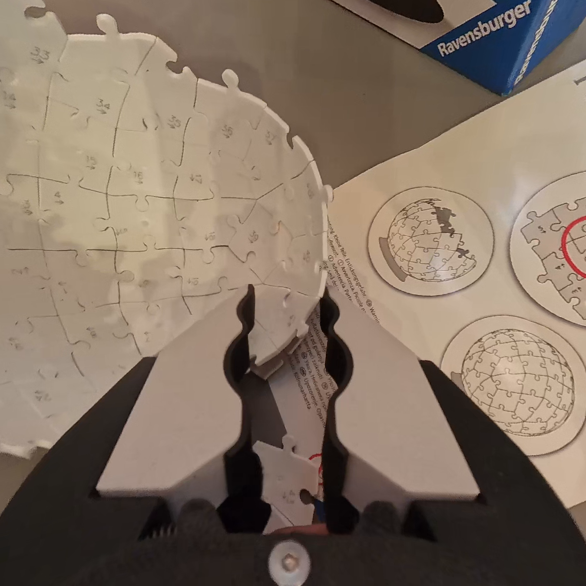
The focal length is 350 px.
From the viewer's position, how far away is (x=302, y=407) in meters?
0.14

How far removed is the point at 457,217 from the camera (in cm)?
15.2

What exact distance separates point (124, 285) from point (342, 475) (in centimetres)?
11.9

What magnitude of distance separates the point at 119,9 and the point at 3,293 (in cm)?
22.7

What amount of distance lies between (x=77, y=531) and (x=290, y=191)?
0.375 feet

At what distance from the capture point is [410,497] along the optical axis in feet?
0.20

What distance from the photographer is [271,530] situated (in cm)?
13.0

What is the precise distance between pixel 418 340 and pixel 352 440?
0.266ft

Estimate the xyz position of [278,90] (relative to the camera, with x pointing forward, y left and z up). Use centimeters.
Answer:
(19.5, 0.8, 10.5)

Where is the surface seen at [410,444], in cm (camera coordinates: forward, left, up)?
(6.9, -2.4, -3.1)

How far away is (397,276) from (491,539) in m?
0.11

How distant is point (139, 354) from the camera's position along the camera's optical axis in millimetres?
146

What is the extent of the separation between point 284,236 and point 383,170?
6.3 cm

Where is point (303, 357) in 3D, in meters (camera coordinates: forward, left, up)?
(0.149, -0.005, -0.029)

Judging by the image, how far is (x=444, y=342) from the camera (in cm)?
13.8

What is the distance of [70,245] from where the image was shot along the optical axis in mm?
133

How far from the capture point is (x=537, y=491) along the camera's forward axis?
6.1 cm

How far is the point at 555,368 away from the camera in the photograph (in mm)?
127
